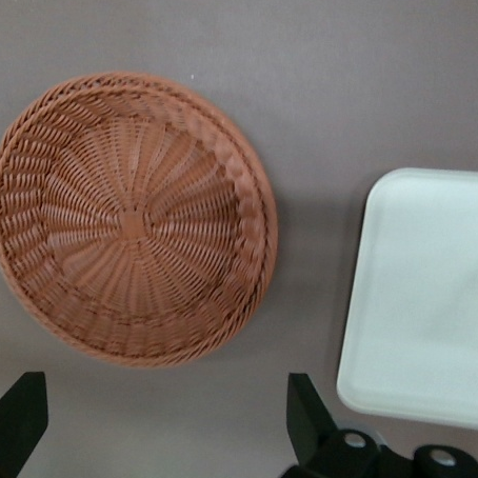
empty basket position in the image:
(133, 221)
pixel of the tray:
(440, 294)
